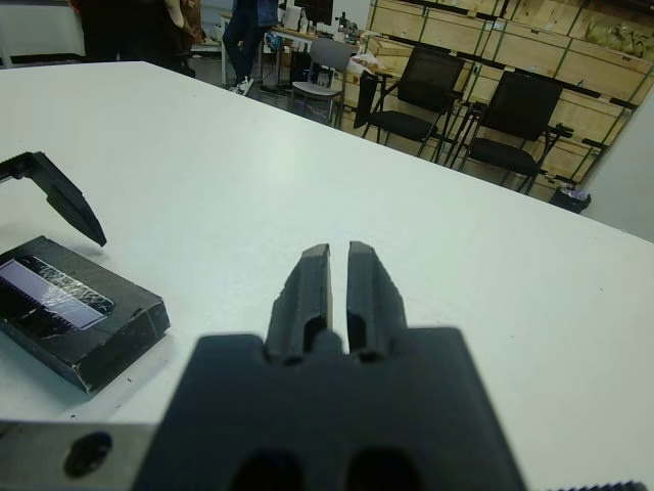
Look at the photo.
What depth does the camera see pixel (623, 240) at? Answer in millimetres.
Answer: About 457 millimeters.
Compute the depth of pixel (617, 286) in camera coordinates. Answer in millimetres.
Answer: About 349 millimeters.
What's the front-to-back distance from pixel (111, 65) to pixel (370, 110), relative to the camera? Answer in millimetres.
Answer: About 1741 millimeters.
